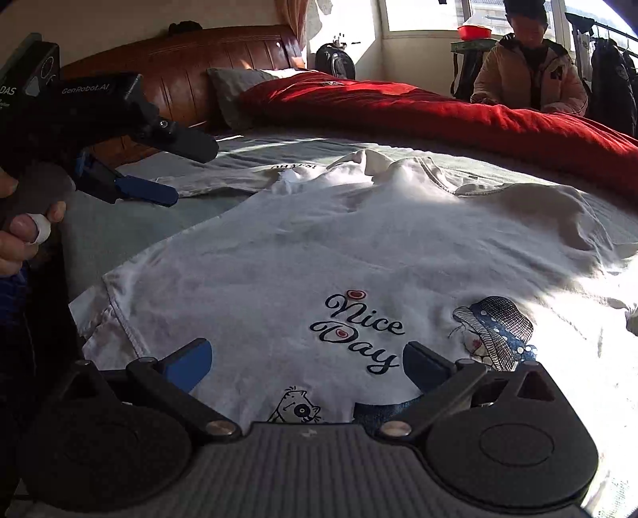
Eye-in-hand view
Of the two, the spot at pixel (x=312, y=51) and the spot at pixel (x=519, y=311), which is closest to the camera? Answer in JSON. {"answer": "spot at pixel (x=519, y=311)"}
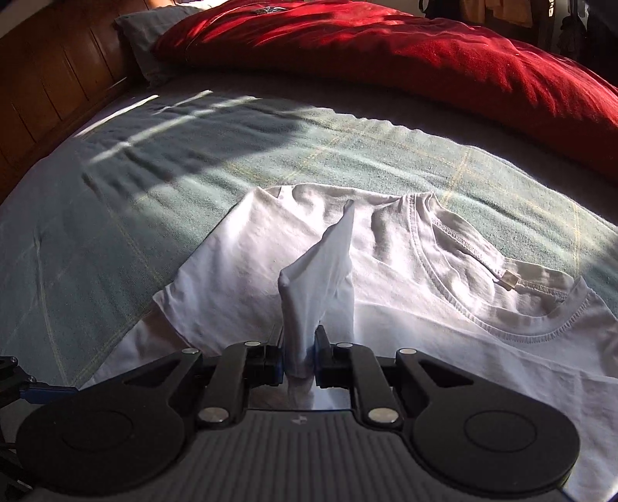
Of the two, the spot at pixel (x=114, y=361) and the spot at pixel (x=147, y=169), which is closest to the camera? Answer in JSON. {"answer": "spot at pixel (x=114, y=361)"}
